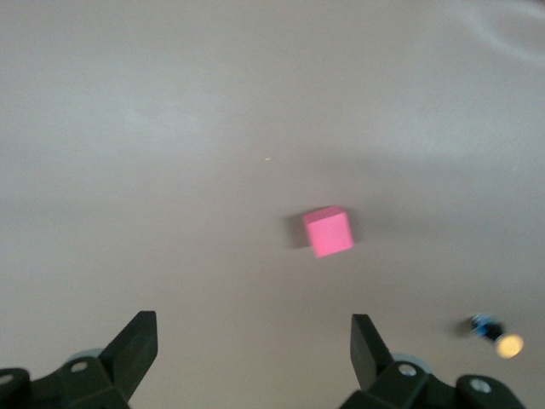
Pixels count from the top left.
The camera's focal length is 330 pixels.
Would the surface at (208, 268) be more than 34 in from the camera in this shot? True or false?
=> false
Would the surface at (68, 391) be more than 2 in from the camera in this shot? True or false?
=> true
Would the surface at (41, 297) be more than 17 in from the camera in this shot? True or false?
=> true
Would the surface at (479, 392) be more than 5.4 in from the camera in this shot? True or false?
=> false
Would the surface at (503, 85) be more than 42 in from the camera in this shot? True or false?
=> false
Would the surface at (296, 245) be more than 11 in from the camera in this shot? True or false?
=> true
